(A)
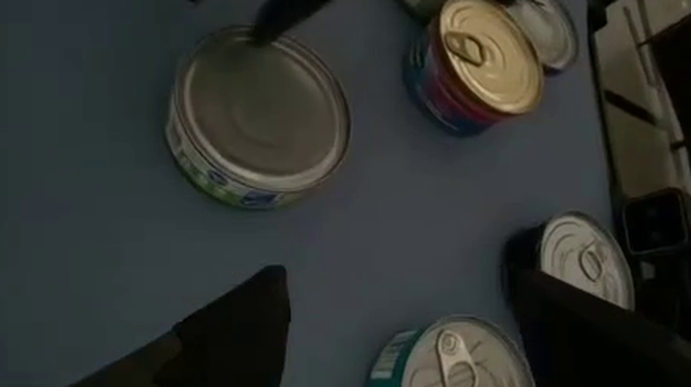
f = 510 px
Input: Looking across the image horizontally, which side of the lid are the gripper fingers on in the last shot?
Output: left
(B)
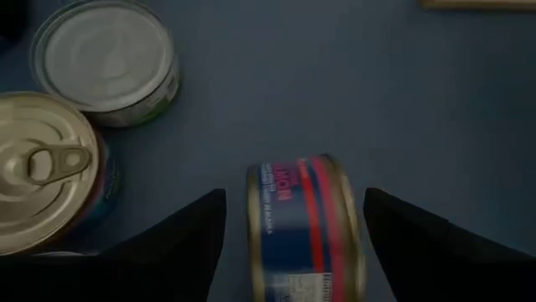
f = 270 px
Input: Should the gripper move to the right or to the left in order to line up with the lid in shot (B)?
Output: left
